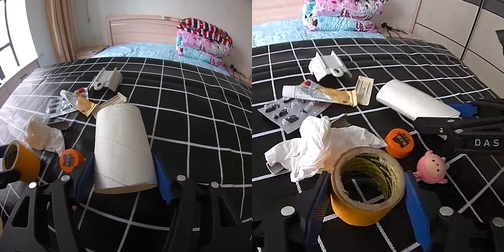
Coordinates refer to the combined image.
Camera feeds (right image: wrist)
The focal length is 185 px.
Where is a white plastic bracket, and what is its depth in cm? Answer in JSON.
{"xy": [327, 67], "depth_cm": 24.9}
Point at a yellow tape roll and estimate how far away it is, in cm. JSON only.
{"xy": [366, 195], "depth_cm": 15.2}
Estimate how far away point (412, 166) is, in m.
0.183
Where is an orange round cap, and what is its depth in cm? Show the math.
Position in the image: (399, 142)
Opposite edges: (387, 134), (410, 152)
Size in the image = √((410 − 387)² + (152 − 134)²) = 29 px
Actual size ≈ 3.0 cm
Distance from the camera = focal length × actual size ÷ size in the image = 185 × 3.0 ÷ 29 = 19.1 cm
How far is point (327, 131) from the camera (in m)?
0.142
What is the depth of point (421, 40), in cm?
187.2
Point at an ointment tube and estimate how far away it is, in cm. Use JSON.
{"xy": [317, 93], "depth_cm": 21.7}
